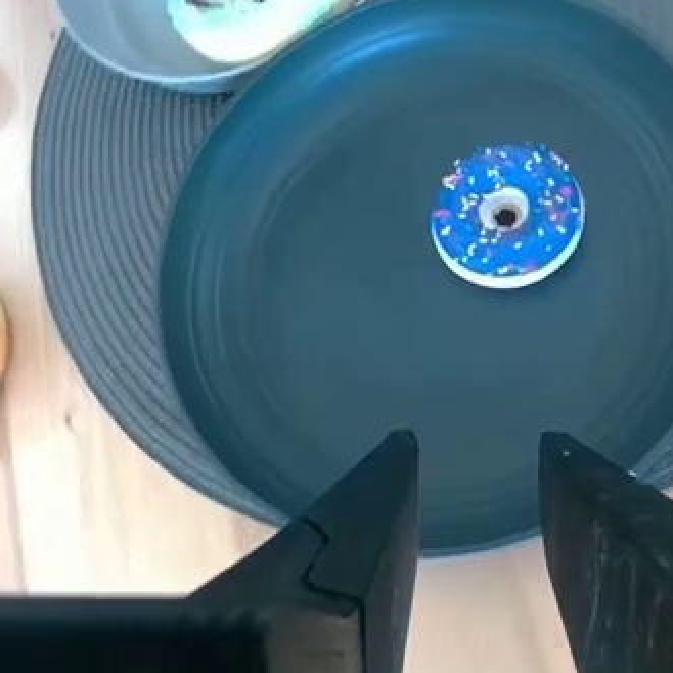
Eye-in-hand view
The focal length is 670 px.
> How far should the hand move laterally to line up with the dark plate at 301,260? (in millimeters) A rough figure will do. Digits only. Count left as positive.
57
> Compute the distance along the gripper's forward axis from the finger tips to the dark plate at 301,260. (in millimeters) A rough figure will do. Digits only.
154
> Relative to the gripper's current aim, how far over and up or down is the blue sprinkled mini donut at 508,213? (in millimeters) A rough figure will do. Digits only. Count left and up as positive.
-17, 25
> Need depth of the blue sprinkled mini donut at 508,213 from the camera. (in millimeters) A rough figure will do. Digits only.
215
